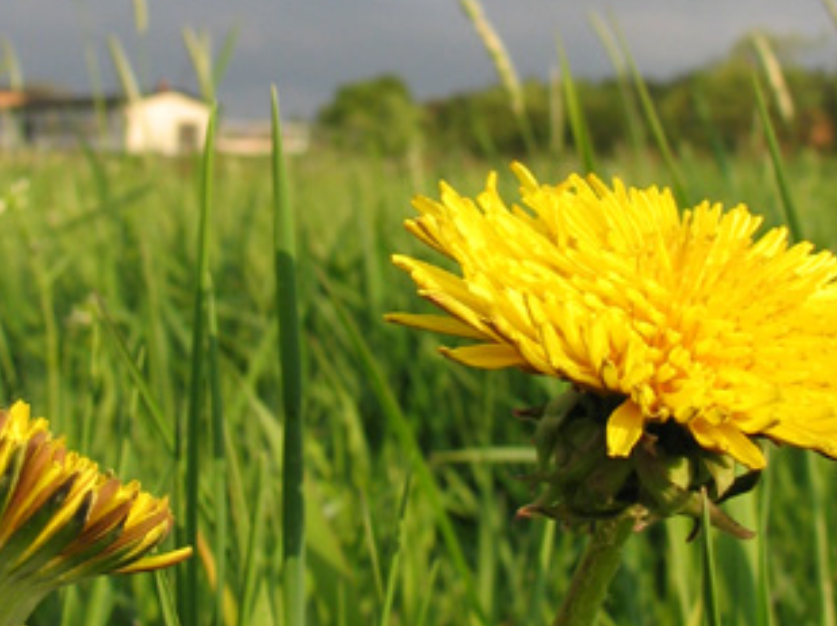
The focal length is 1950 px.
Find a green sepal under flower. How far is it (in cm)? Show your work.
Position in the image: (627, 478)
Edge pixels: (534, 448), (740, 494)
Size in the image = √((740 - 534)² + (494 - 448)²) = 211 px
Actual size ≈ 1.5 cm
Depth = focal length × actual size / size in the image = 1950 × 1.5 / 211 = 13.9 cm
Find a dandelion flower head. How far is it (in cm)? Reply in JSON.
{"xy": [692, 326], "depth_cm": 13.9}
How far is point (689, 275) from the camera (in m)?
0.142
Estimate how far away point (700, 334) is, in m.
0.138
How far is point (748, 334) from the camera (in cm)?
13.9
